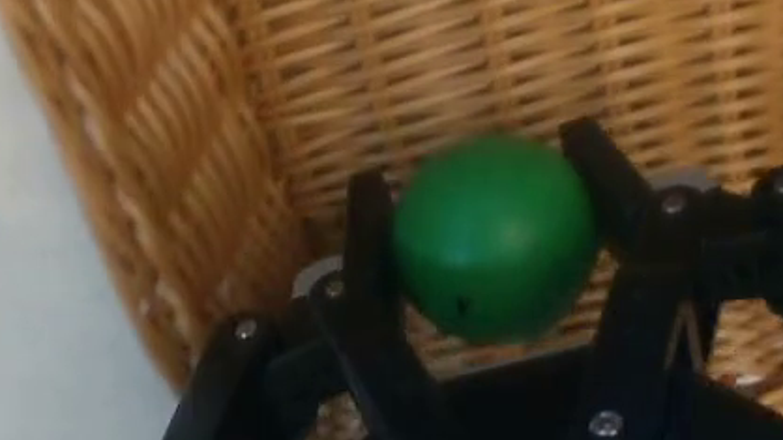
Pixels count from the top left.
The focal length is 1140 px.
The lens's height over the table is 11.0 inches.
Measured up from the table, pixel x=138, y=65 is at 1.8 inches.
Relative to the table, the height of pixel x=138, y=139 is 2.1 inches.
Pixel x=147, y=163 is 2.1 inches above the table.
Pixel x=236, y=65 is 0.6 inches above the table.
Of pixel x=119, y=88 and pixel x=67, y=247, pixel x=119, y=88 is higher.
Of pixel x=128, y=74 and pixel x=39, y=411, pixel x=128, y=74 is higher.
